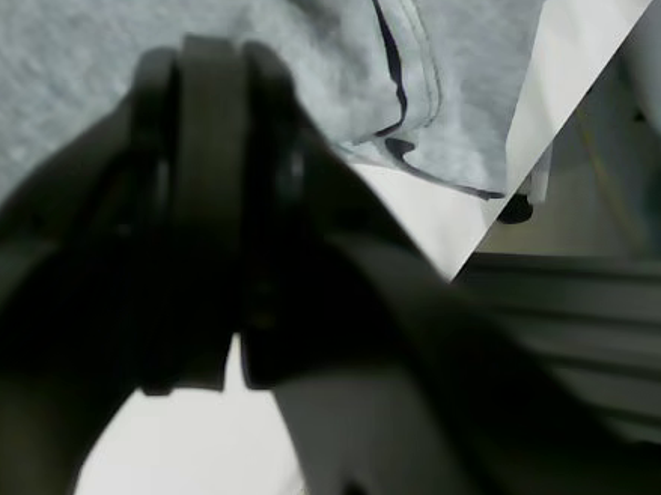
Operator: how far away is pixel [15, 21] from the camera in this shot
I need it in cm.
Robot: 22.4
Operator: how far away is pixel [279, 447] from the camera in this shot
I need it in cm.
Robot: 30.4
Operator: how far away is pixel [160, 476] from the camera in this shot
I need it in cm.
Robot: 26.6
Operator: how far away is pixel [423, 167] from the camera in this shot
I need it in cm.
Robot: 35.0
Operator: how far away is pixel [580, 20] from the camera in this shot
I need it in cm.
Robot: 44.5
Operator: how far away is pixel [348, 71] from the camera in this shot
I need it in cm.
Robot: 31.2
